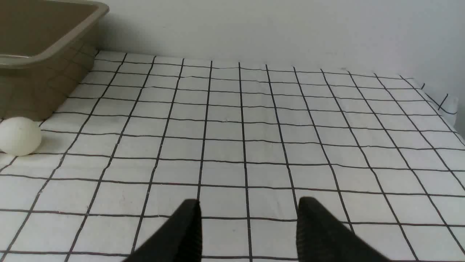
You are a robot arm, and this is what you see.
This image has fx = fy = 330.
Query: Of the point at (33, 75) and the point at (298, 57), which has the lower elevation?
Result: point at (298, 57)
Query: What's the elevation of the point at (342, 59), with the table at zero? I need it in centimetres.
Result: 2.1
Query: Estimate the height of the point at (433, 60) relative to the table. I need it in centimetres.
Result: 3.1
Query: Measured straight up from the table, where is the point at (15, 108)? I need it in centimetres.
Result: 2.1
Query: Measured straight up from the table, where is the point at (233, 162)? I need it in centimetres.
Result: 0.0
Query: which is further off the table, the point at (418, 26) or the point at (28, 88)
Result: point at (418, 26)
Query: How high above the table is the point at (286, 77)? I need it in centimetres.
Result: 0.0
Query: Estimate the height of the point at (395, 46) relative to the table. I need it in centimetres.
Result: 5.1
